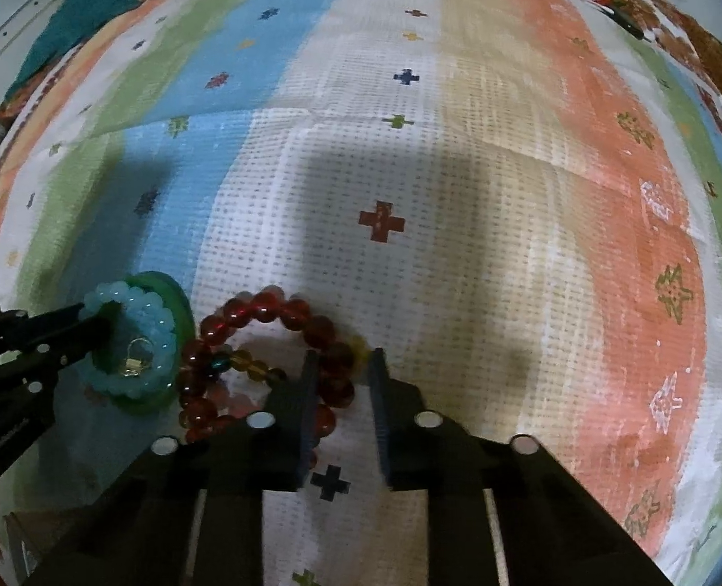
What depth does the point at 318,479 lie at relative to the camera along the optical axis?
113 millimetres

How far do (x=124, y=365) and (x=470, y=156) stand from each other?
0.686ft

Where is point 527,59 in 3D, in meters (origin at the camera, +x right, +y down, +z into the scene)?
(0.134, -0.182, 0.173)

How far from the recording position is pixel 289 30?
0.633ft

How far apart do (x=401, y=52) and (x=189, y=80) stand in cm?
16.8

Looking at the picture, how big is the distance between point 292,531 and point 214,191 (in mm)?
170

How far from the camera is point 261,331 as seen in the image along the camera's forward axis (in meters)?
0.13

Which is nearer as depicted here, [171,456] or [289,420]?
[171,456]

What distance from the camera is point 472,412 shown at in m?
0.12

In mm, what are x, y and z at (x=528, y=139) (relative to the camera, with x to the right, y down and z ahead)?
(96, -86, 147)

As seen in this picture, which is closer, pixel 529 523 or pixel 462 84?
pixel 529 523

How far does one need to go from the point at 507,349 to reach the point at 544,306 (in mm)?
27

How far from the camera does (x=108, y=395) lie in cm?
12.0

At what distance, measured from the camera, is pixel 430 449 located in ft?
0.23

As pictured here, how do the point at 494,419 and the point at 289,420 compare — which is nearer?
the point at 289,420

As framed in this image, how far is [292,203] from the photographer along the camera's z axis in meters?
0.14

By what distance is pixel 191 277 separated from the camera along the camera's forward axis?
137mm
